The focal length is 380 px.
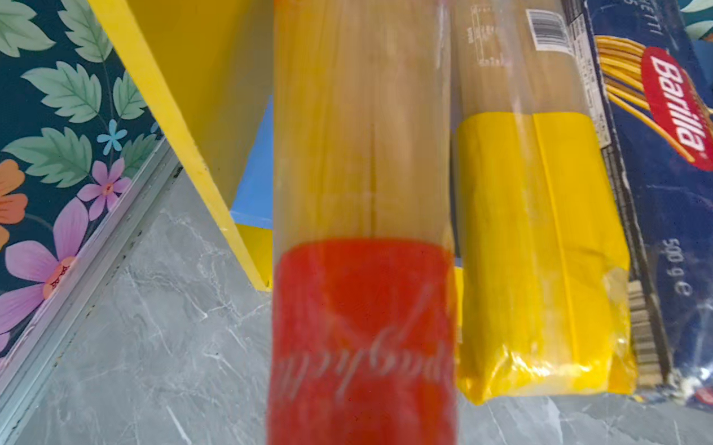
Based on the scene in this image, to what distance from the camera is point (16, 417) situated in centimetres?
28.8

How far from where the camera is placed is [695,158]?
177 millimetres

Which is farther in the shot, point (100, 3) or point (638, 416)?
point (638, 416)

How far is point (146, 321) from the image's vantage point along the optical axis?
31.6 cm

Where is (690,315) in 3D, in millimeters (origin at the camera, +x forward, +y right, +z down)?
(148, 130, 34)

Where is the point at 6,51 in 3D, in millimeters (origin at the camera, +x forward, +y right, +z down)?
(266, -248, -114)

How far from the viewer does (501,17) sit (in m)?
0.233

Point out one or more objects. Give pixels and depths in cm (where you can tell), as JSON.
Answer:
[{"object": "shelf", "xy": [166, 17], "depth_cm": 11.6}, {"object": "red bag", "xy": [361, 150]}]

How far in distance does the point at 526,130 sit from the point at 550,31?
3.19 inches

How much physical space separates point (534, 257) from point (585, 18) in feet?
0.547

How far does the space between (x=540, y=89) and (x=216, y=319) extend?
11.20 inches

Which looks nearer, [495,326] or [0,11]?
[495,326]

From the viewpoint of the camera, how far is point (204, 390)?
29.8 centimetres

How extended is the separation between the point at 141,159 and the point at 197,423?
279mm

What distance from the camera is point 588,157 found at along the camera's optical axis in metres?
0.182

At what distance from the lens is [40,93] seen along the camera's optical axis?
0.979 feet

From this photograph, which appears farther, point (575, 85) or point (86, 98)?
point (86, 98)

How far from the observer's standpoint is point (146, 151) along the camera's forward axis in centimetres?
43.1
